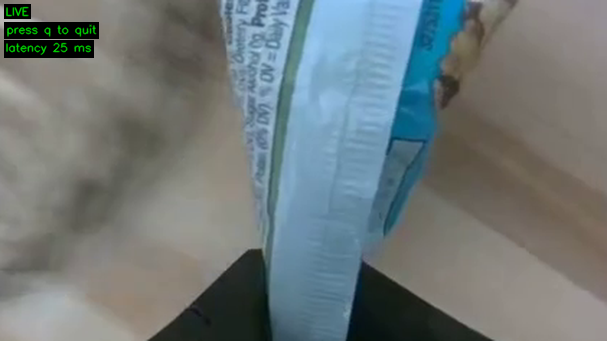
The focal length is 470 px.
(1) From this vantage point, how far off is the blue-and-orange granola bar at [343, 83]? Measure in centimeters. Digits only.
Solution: 6.7
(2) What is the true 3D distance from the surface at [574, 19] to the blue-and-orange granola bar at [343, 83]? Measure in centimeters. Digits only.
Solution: 6.0
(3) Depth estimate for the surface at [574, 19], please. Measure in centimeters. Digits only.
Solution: 9.9
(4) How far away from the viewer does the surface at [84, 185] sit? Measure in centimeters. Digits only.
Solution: 12.3
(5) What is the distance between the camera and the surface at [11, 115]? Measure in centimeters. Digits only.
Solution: 12.0
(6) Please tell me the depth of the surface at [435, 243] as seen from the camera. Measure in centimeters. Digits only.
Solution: 12.1
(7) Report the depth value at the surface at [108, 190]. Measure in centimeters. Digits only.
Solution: 12.3
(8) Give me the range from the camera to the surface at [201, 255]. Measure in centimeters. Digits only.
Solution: 13.2
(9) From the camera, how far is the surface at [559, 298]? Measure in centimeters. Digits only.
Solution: 12.2
